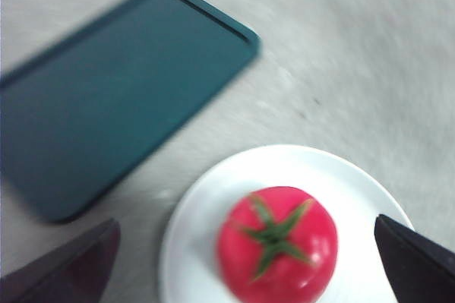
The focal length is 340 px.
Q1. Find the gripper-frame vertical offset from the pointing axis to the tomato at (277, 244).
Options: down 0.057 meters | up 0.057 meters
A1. down 0.057 meters

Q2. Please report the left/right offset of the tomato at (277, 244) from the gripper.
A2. Right 0.016 meters

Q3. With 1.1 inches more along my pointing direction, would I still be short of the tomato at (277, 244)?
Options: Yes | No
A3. Yes

